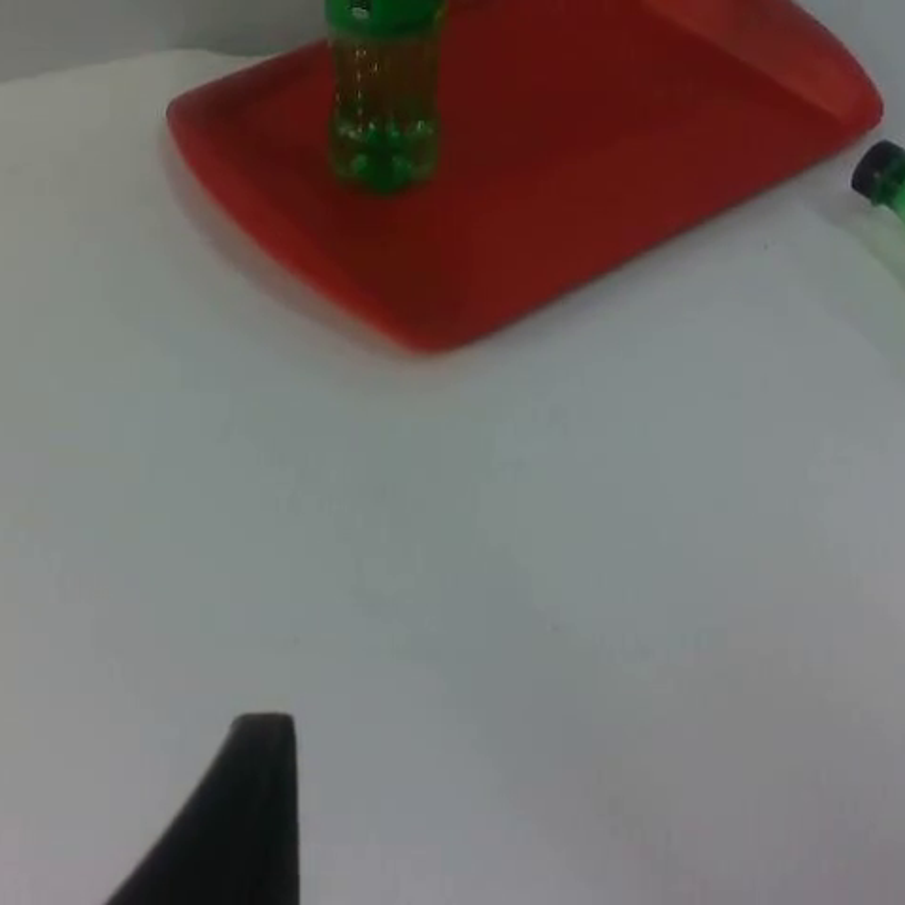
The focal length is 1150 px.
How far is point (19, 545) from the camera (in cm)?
49.2
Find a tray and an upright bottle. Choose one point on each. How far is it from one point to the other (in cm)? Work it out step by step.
Tray: at (585, 170), depth ~ 65.2 cm
Upright bottle: at (381, 104), depth ~ 59.8 cm
Gap in the image plane ~ 11.8 cm
Depth gap = 65.2 - 59.8 = 5.4 cm
Straight-line distance = sqrt(gap in the image plane**2 + depth gap**2) = sqrt(11.8**2 + 5.4**2) = 13.0 cm
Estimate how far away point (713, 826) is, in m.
0.411
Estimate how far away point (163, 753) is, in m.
0.430
